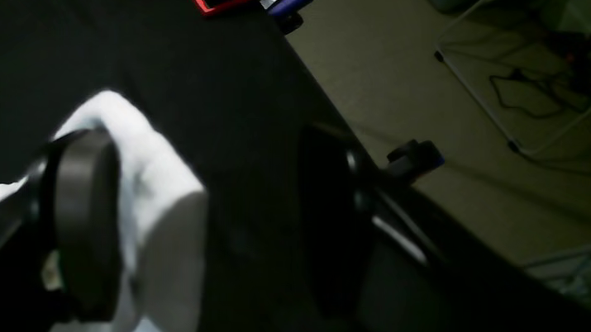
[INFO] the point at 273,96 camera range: 15 inches
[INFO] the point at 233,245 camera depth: 13 inches
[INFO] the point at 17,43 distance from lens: 13 inches
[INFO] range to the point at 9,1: 14 inches
